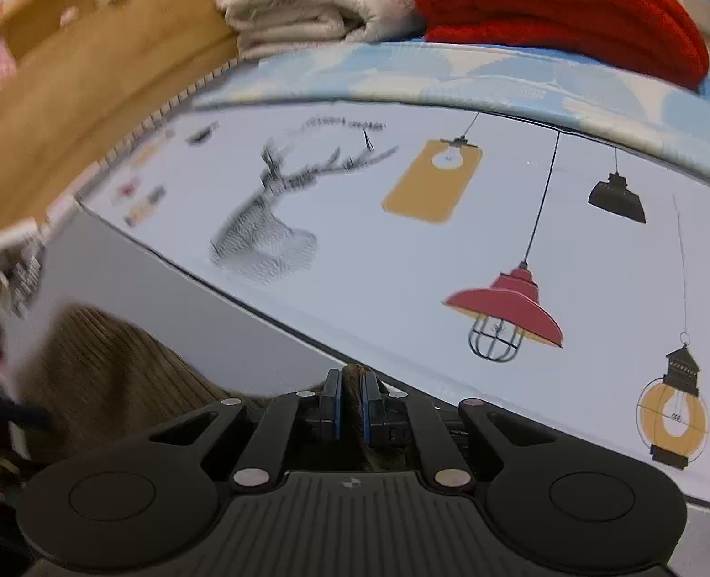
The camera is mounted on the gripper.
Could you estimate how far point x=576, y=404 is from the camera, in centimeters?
16.0cm
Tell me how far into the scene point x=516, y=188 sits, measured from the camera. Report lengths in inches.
10.5in
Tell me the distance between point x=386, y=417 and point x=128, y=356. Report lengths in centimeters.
20.6cm
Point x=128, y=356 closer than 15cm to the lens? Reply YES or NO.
NO
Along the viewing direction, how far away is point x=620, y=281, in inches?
7.6in
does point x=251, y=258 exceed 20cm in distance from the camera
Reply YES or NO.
YES
